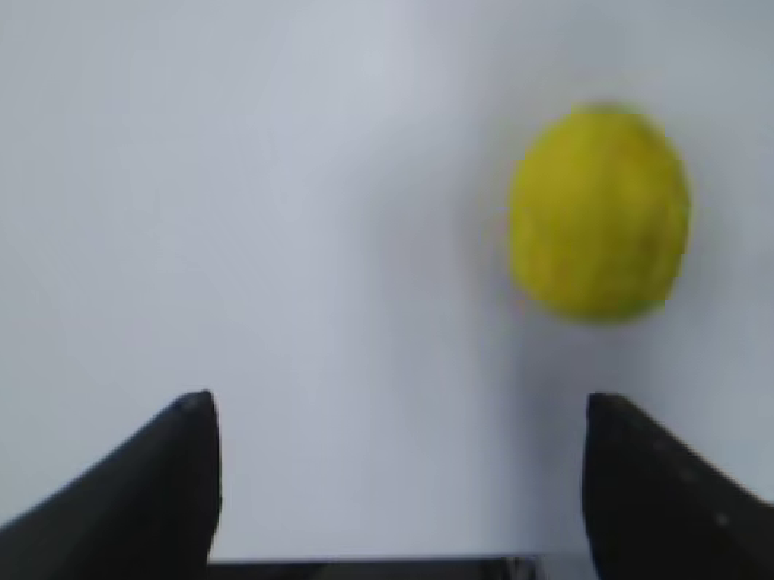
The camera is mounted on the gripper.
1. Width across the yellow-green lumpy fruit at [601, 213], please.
6 centimeters
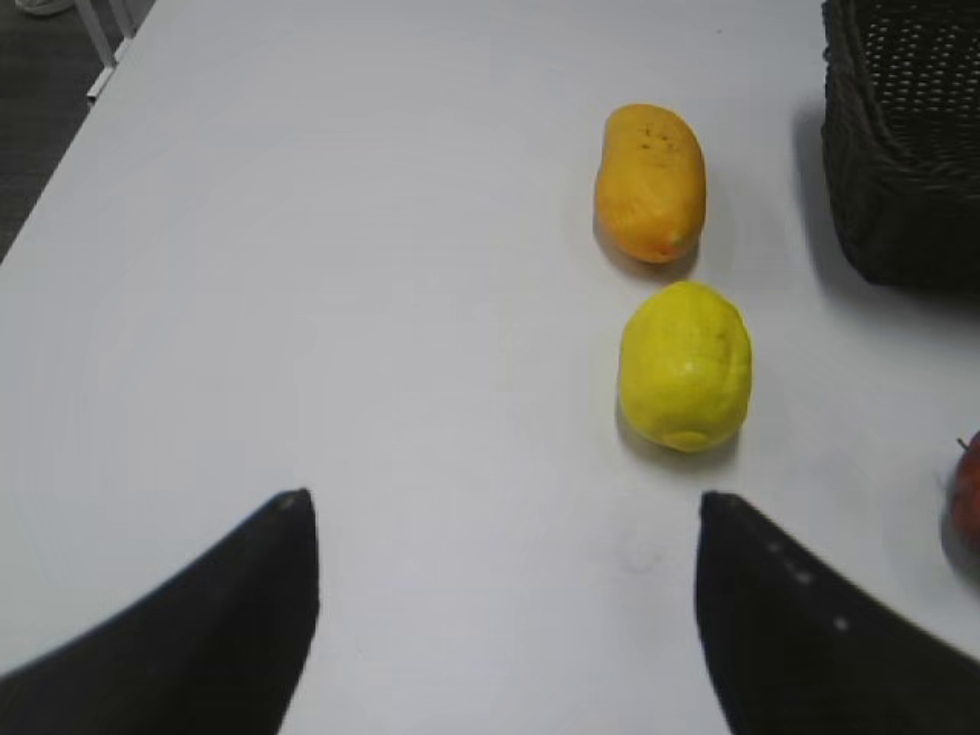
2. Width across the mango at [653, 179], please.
7 centimeters
